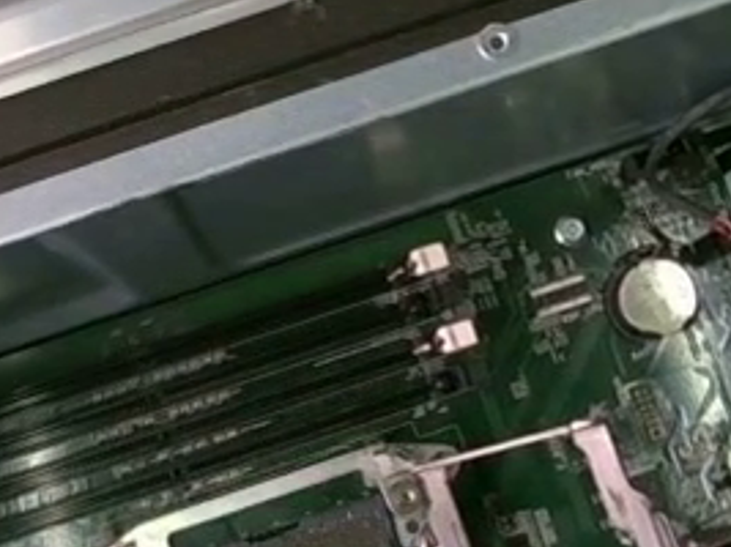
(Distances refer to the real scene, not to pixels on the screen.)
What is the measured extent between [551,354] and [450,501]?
4.7 cm

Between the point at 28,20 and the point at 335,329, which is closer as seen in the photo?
the point at 335,329

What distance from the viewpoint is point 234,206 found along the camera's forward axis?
208 millimetres

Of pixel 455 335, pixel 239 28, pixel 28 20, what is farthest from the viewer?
pixel 28 20

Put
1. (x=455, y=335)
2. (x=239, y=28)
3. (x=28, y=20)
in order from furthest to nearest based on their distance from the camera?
(x=28, y=20)
(x=455, y=335)
(x=239, y=28)

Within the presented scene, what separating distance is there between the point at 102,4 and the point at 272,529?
0.160 m

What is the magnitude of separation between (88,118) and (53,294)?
0.382 ft

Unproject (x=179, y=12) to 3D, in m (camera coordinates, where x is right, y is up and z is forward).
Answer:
(-0.055, 0.077, 0.318)

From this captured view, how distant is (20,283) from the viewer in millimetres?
223

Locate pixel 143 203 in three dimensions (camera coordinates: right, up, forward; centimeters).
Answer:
(-3.0, 0.9, 14.4)

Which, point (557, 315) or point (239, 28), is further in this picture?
point (557, 315)

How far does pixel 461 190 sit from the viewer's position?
287 millimetres

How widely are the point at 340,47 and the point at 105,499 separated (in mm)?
174

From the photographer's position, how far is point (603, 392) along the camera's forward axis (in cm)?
28.8

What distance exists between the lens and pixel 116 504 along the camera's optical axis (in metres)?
0.278

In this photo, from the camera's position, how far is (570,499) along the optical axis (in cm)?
28.4

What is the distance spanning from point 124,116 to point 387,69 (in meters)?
0.034

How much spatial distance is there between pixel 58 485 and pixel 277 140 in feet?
0.556

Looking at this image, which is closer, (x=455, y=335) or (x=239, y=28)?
(x=239, y=28)

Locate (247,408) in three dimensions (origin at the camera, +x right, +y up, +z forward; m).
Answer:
(-0.031, -0.035, 0.281)

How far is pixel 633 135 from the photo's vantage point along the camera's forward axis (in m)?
0.289

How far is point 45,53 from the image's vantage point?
315mm

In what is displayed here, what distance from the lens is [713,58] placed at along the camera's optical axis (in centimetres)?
22.2
